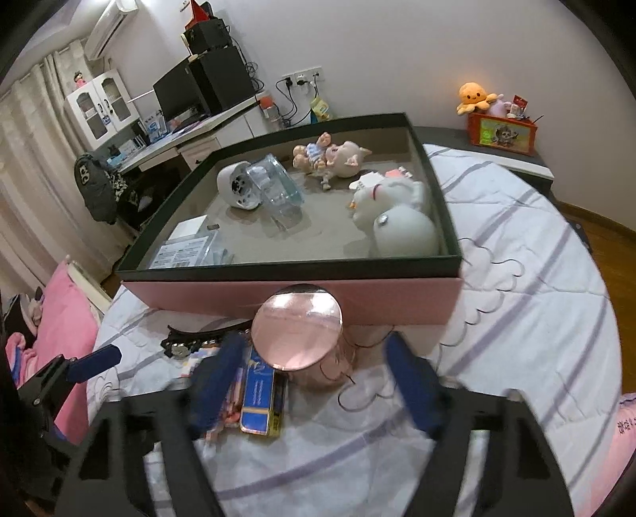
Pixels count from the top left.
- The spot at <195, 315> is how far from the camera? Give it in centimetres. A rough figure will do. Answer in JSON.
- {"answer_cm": 19}
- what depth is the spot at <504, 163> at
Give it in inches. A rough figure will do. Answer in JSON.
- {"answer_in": 26}
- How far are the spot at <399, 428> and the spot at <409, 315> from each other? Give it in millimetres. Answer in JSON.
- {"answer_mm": 64}
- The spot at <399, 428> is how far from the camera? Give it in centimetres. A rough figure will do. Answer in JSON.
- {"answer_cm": 10}
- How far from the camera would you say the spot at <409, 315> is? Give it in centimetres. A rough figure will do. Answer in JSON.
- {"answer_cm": 13}
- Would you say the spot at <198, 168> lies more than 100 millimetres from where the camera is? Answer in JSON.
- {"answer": true}
